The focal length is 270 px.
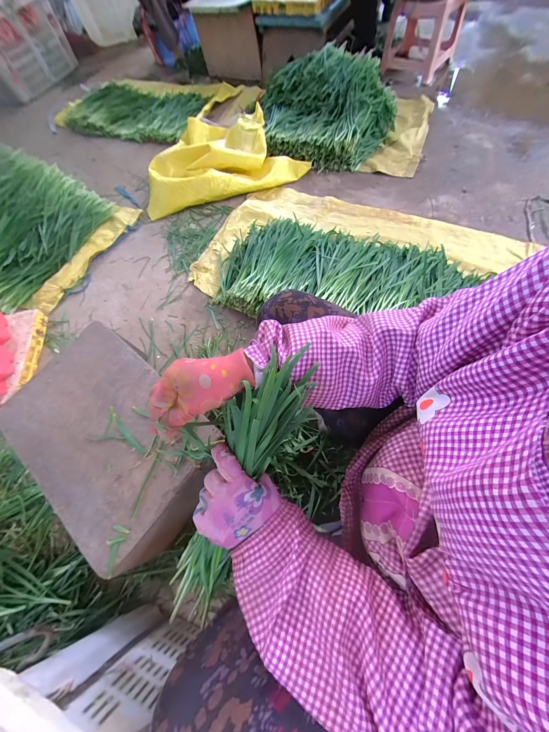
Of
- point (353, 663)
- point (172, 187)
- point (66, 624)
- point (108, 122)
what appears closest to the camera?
point (353, 663)

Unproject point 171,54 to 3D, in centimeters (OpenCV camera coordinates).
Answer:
(-55.6, -168.3, 146.1)

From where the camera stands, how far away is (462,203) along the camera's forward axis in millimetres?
963

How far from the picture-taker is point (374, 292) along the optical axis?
69.7cm

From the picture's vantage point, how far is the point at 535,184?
0.963 metres

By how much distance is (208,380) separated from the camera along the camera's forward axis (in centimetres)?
29.3

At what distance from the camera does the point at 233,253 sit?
937 millimetres

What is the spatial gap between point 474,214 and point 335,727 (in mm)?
1271

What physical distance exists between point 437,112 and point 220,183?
111.4 cm

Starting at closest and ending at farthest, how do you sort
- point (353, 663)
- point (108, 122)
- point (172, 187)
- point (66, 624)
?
point (353, 663) → point (66, 624) → point (172, 187) → point (108, 122)

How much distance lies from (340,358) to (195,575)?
0.326 meters

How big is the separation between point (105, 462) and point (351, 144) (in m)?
1.343

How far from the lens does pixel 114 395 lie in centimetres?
55.3

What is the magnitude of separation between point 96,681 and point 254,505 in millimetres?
336

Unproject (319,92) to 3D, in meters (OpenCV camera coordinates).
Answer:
(0.183, -1.119, 1.105)

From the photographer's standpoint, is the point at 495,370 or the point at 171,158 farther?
the point at 171,158

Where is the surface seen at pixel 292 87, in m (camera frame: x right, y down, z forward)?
(0.073, -1.129, 1.096)

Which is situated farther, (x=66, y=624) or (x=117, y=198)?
(x=117, y=198)

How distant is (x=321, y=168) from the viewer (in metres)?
1.125

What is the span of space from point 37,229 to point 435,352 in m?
1.310

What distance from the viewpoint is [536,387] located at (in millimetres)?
185

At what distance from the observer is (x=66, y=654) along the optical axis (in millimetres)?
371

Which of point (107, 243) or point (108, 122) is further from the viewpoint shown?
point (108, 122)
